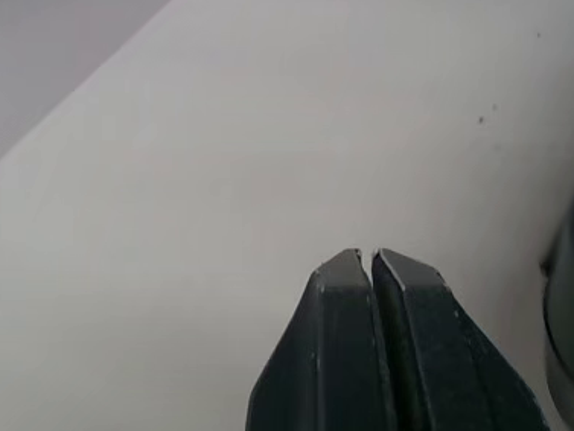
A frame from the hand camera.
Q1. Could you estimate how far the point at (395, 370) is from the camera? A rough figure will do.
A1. 7cm

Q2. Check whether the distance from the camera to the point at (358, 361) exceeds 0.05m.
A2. yes

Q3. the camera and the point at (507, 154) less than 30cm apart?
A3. yes

